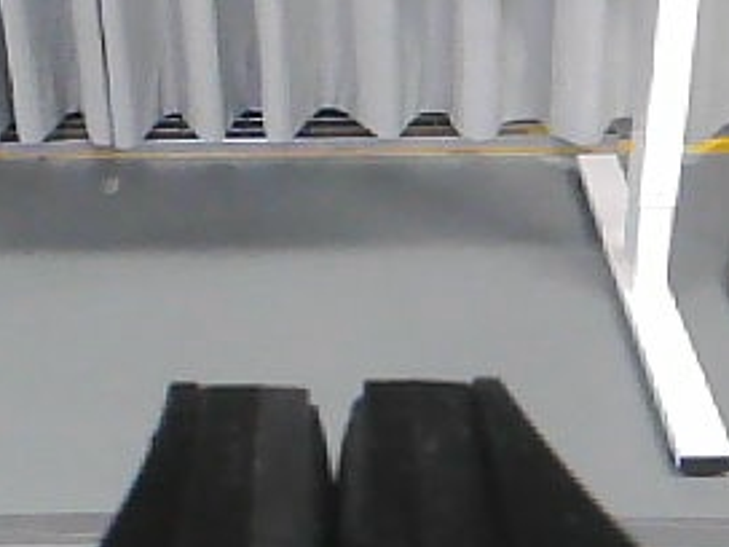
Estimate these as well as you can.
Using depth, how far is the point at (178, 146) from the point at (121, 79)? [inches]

around 6.1 inches

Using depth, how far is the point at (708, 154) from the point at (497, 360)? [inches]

around 25.6 inches

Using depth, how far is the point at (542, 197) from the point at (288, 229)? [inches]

around 15.2 inches

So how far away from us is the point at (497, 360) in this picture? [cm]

around 165.0 centimeters

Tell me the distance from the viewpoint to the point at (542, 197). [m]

around 1.987 meters

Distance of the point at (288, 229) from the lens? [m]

around 1.914 meters

